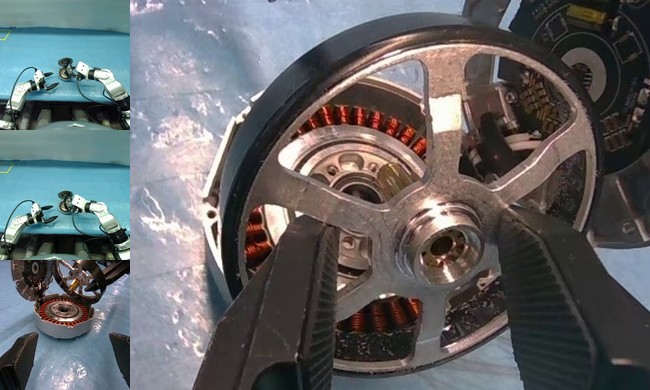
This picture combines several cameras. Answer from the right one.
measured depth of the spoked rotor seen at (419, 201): 8.9 cm
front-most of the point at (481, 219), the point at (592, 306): The point at (592, 306)
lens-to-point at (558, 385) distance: 7.1 cm
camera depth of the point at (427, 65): 8.0 cm
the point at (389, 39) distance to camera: 7.7 cm
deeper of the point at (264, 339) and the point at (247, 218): The point at (247, 218)
